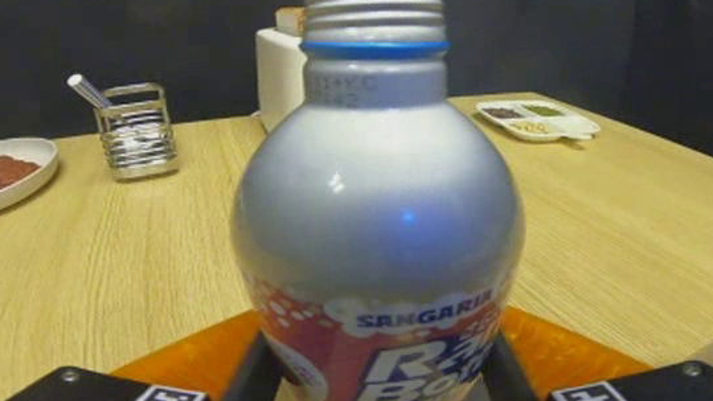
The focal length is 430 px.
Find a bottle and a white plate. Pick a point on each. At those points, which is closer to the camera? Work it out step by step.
Bottle: at (377, 207), depth ≈ 7.6 cm
White plate: at (24, 147), depth ≈ 39.9 cm
Depths: 7.6 < 39.9
Closer: bottle
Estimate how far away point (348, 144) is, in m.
0.08
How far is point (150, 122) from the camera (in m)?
0.35
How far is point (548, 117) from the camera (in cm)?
52.2
